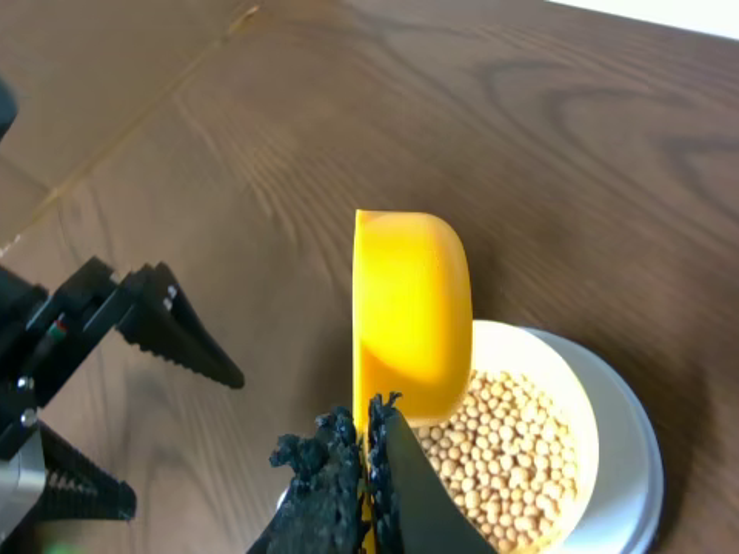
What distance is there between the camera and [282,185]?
0.54 metres

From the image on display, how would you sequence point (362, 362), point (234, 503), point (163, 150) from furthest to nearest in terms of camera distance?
point (163, 150) → point (234, 503) → point (362, 362)

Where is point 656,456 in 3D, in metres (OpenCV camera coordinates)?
(0.143, 0.089, 0.254)

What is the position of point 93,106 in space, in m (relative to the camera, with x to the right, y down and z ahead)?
(-0.437, -0.269, 0.764)

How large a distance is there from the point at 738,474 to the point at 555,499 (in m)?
0.10

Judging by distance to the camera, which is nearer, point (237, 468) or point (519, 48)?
point (237, 468)

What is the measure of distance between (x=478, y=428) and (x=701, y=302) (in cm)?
15.8

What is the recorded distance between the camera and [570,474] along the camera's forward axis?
23.7 cm

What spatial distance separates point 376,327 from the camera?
11.5 cm

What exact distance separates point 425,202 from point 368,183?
0.07m

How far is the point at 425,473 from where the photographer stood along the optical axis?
0.07 metres

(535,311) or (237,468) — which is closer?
(535,311)

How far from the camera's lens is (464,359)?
118mm

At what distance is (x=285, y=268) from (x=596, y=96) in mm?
306

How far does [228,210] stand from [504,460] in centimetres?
42.0

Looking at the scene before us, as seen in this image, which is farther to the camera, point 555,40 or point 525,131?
point 555,40

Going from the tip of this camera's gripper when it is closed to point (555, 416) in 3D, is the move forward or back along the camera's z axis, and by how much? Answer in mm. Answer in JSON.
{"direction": "forward", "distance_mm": 155}

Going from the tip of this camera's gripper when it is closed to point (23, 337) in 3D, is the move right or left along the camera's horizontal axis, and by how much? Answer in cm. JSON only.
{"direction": "left", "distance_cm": 14.2}

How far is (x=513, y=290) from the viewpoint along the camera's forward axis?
35.9 centimetres

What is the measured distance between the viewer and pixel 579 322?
32.7cm

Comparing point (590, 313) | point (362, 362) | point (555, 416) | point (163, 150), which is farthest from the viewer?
point (163, 150)

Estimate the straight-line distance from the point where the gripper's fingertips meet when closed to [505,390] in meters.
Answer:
0.19

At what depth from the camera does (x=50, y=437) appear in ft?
0.87

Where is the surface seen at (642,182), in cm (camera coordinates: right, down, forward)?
(19.1, -6.6, 35.6)

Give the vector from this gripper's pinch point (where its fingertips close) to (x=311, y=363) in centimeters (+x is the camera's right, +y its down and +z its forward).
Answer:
(-4.3, 3.6, 30.9)

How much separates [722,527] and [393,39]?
54.8 cm

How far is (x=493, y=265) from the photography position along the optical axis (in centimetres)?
37.6
